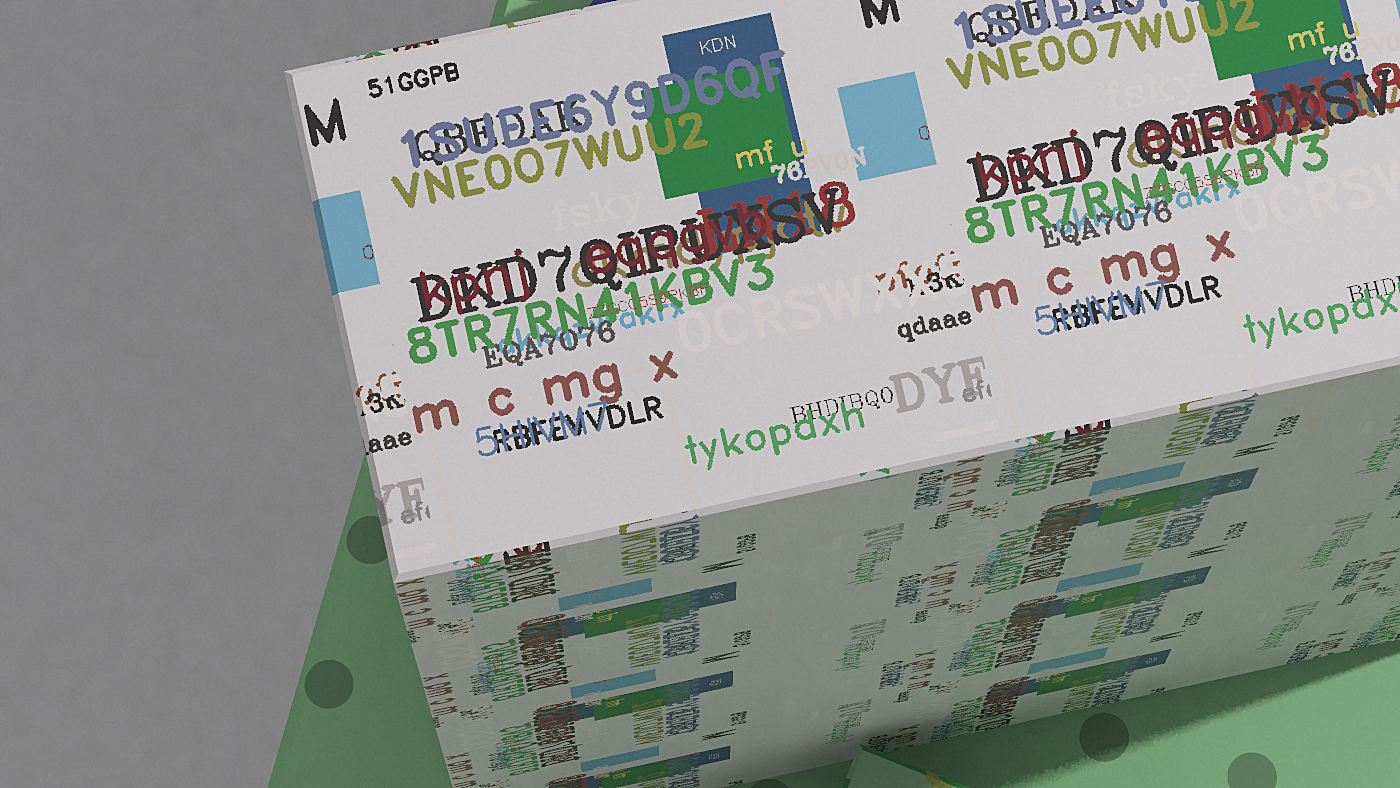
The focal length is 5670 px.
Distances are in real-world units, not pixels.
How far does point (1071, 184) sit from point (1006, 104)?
1.2 cm

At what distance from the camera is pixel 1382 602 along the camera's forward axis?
82.6cm

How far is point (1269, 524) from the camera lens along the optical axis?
73.9 centimetres

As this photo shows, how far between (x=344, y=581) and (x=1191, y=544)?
0.175 m

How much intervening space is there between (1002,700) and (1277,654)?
0.150 feet

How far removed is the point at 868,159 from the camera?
65.6 centimetres

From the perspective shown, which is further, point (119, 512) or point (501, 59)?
point (119, 512)

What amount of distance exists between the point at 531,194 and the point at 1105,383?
0.228 feet

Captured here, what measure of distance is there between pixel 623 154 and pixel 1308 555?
15.4 centimetres

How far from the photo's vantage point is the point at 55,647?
70.52 inches

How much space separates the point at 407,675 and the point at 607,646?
0.499ft

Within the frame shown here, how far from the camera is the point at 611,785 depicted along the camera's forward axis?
83.4 centimetres

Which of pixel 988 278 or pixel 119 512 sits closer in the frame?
pixel 988 278

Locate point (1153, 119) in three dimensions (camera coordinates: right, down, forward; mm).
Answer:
(53, -32, 657)

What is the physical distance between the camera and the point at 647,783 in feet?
2.756

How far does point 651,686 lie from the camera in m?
0.756

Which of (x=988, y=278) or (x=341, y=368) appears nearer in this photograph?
(x=988, y=278)

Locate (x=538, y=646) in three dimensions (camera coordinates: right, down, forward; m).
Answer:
(-0.020, 0.031, 0.707)

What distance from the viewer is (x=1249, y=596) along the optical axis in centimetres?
79.3

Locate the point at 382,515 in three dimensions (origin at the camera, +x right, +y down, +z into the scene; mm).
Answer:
(-36, 14, 647)

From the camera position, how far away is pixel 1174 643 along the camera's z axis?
0.820 metres
